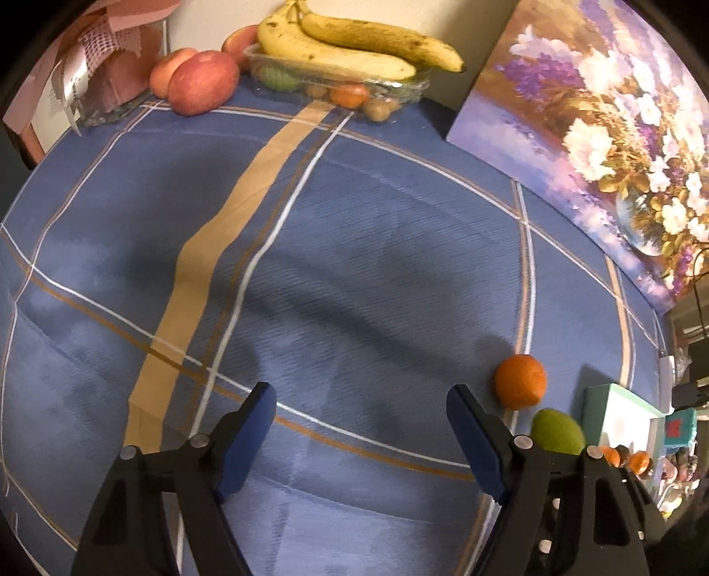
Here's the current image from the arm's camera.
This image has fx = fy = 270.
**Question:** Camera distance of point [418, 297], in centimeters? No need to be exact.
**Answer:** 17 cm.

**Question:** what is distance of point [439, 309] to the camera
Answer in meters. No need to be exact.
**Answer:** 0.17 m.

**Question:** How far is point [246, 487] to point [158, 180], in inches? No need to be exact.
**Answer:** 9 in.

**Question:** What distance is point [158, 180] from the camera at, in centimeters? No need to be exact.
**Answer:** 15 cm.

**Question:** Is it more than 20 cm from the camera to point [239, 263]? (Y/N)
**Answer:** N.

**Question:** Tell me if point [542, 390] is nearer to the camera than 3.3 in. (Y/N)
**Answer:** N.

